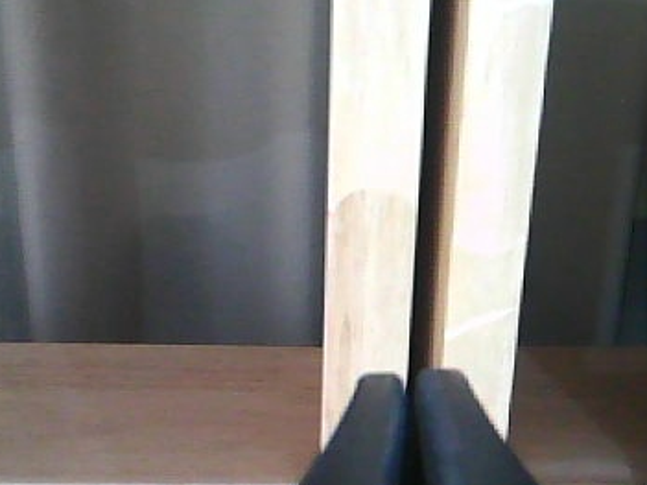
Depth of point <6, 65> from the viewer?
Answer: Approx. 21.3 inches.
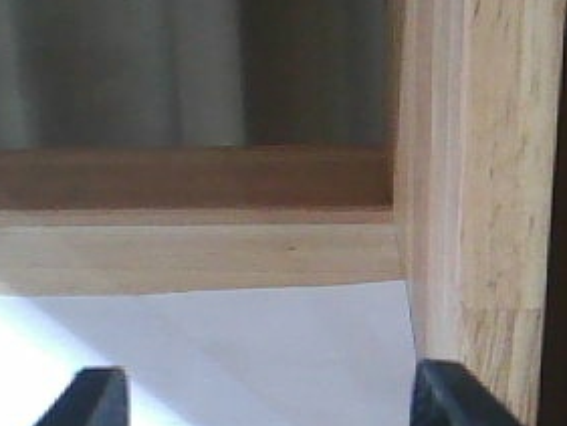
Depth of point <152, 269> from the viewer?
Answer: Approx. 15.2 inches.
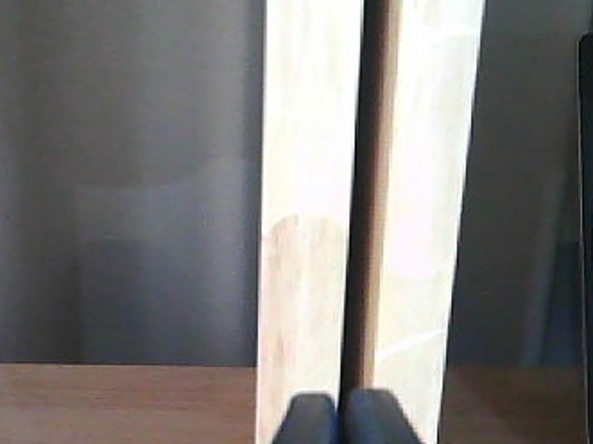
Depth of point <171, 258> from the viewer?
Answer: Approx. 23.0 inches.
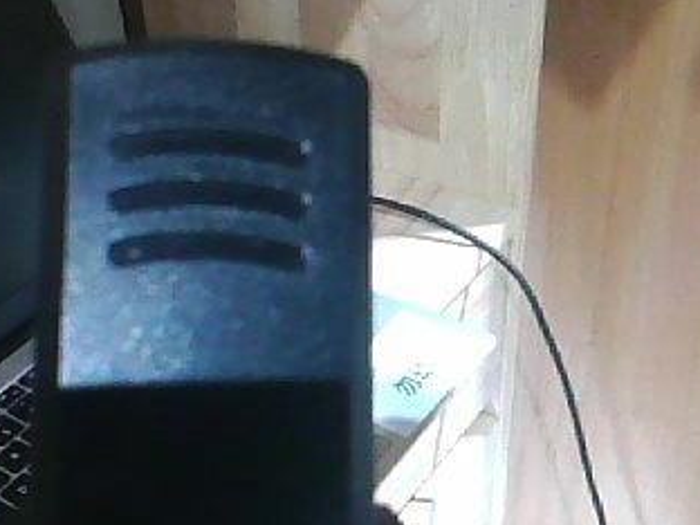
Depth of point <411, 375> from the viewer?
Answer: Approx. 22.9 inches.
